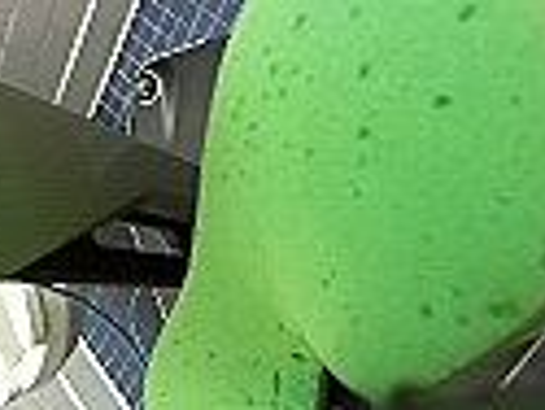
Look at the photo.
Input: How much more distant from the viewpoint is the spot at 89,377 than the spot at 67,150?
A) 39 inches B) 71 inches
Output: A
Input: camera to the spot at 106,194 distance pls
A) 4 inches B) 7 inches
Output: B
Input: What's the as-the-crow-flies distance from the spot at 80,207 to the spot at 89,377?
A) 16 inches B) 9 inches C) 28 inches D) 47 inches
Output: D
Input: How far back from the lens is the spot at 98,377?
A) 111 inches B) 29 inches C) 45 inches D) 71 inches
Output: C
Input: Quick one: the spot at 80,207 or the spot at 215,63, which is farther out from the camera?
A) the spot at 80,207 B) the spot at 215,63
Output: B
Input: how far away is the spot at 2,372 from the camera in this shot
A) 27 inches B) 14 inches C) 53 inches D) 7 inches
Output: A
